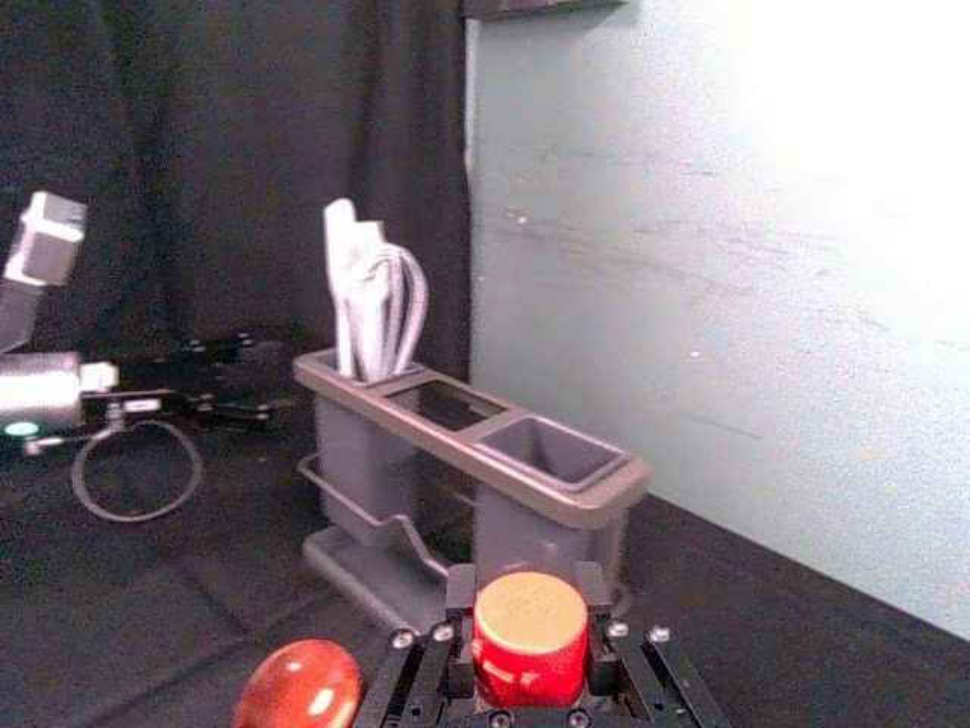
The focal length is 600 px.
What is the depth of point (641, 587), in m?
0.443
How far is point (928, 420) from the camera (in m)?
0.640
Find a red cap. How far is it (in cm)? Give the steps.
Pixel: (531, 640)
Edges: (473, 639), (587, 639)
Size in the image = 587 − 473 = 114 px
Physical size ≈ 2.5 cm
Distance from the camera = focal length × physical size ÷ size in the image = 600 × 2.5 ÷ 114 = 13.2 cm
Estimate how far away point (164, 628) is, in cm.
38.7
